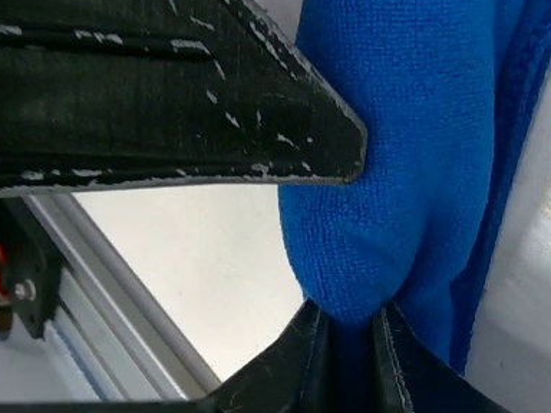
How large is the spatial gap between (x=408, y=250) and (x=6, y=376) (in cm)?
43.1

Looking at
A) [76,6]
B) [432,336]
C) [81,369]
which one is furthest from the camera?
[81,369]

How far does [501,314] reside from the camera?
14.4 centimetres

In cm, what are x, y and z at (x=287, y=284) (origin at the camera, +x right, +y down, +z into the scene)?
(0.5, 2.9, 20.9)

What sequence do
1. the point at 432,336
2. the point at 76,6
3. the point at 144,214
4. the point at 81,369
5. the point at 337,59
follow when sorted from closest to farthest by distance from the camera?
the point at 76,6, the point at 337,59, the point at 432,336, the point at 144,214, the point at 81,369

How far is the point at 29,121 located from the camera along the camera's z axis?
101 mm

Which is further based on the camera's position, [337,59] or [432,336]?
[432,336]

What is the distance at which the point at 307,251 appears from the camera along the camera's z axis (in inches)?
4.86

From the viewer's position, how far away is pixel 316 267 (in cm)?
12.2

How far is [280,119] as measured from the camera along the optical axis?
0.107 metres

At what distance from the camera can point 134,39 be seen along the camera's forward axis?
0.327 feet

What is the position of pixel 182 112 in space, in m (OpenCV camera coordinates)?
(-0.016, -0.016, 0.104)

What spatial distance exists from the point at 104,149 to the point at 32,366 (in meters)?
0.363

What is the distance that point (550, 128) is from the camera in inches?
5.10

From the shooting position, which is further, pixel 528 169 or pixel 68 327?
pixel 68 327

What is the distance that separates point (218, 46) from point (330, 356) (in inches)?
2.61

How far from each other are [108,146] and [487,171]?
0.267 ft

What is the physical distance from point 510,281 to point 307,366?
0.074m

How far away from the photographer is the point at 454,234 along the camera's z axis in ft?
0.425

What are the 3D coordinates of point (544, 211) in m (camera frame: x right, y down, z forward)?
(0.066, 0.001, 0.132)

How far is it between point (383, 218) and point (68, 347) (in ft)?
0.973

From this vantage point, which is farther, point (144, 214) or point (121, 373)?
point (121, 373)

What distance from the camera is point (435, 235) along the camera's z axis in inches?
5.04
